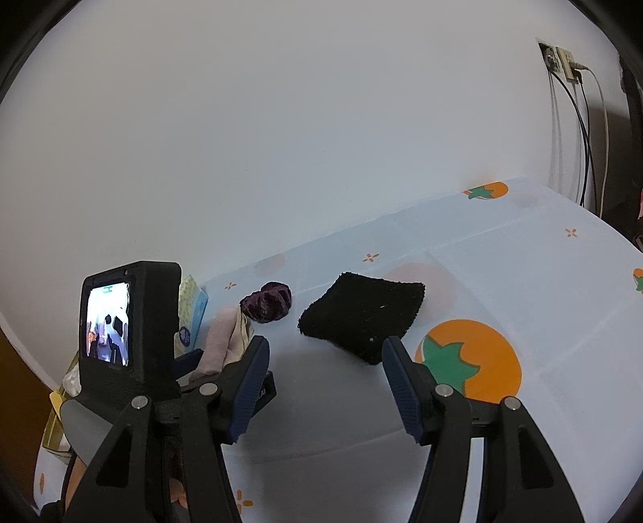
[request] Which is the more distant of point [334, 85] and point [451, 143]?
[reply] point [451, 143]
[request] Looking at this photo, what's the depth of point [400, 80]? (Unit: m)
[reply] 0.260
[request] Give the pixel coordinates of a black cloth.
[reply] [361, 316]
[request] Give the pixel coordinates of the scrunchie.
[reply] [267, 302]
